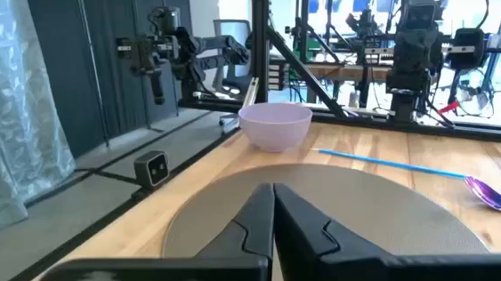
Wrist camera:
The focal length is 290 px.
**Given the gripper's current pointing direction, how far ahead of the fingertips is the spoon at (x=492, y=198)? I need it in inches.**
~9.9 in

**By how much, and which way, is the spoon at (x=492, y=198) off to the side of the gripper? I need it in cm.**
32.5 cm right

